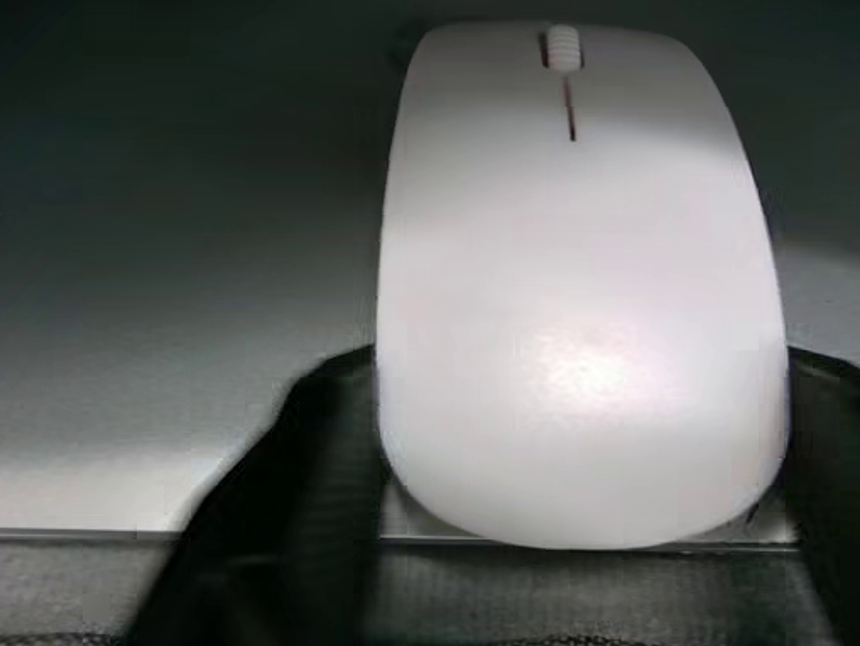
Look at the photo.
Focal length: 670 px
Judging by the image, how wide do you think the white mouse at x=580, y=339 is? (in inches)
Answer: 1.8 in.
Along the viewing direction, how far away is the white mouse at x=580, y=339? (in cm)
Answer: 7.3 cm.
